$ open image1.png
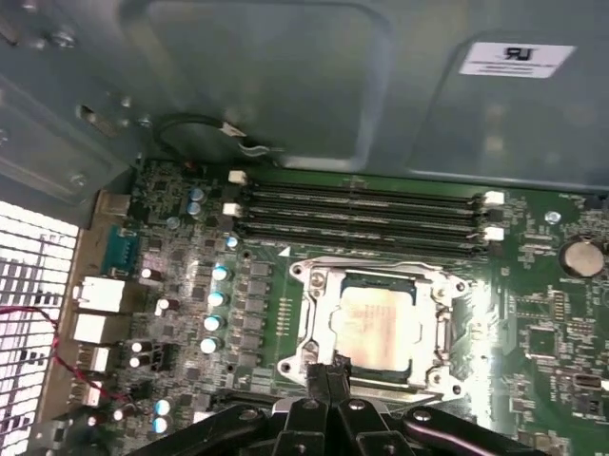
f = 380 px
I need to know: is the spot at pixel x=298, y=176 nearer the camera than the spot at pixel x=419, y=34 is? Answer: No.
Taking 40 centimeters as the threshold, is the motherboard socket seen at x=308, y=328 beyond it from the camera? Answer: No.
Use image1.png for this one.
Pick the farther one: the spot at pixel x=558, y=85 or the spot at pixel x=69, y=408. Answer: The spot at pixel x=69, y=408.
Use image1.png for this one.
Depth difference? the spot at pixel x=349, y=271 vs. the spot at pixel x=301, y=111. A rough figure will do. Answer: 4 centimeters.
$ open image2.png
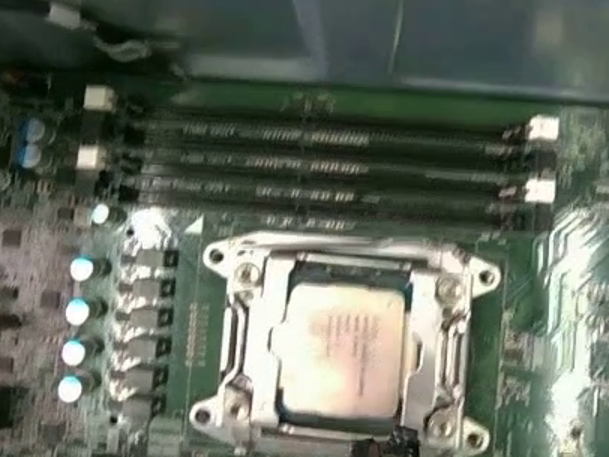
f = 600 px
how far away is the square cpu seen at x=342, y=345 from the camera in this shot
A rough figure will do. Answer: 20 centimeters.
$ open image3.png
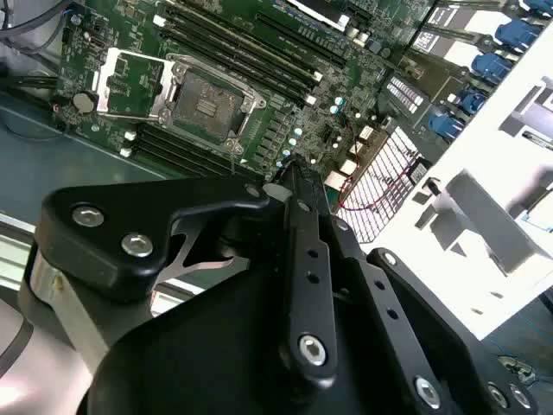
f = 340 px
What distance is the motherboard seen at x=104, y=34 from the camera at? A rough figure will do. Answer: 31 centimeters.
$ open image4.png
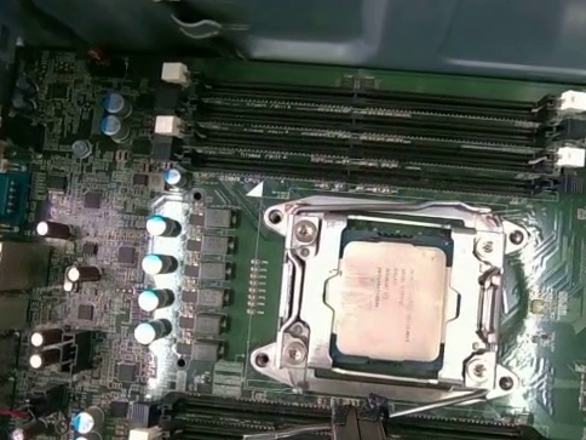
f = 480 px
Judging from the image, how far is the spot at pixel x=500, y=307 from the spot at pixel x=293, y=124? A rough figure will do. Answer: 11 centimeters.
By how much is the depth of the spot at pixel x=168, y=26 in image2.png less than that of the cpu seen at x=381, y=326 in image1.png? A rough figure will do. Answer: 3 centimeters.
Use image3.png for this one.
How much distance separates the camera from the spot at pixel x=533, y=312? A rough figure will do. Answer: 165 centimeters.
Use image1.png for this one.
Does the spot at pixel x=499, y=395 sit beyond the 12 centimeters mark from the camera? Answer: Yes.
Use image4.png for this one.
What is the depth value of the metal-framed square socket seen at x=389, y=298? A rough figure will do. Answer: 18 centimeters.
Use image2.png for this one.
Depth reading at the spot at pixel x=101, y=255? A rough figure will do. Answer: 22 centimeters.
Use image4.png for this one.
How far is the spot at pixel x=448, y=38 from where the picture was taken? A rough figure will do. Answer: 17 centimeters.
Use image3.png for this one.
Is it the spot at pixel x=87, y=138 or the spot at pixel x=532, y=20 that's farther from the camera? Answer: The spot at pixel x=87, y=138.
